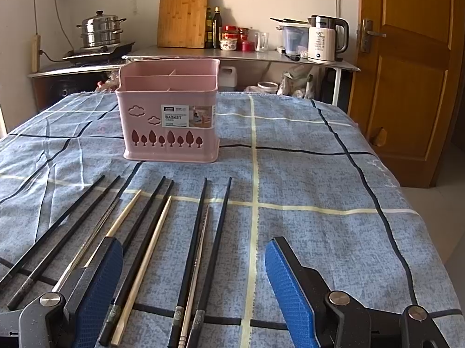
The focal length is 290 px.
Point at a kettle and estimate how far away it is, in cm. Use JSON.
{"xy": [321, 45], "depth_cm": 115.6}
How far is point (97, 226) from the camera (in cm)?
30.0
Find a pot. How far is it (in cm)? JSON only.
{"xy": [99, 30], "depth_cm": 143.3}
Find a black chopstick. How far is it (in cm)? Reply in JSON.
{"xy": [197, 325], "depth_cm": 19.5}
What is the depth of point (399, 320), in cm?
6.1
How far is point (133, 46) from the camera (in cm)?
175.7
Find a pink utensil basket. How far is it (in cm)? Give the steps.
Position in the image: (166, 99)
Edge pixels: (119, 110), (215, 110)
Size in the image = 215 - 119 = 96 px
Real size ≈ 13.9 cm
Depth = focal length × real size / size in the image = 290 × 13.9 / 96 = 42.0 cm
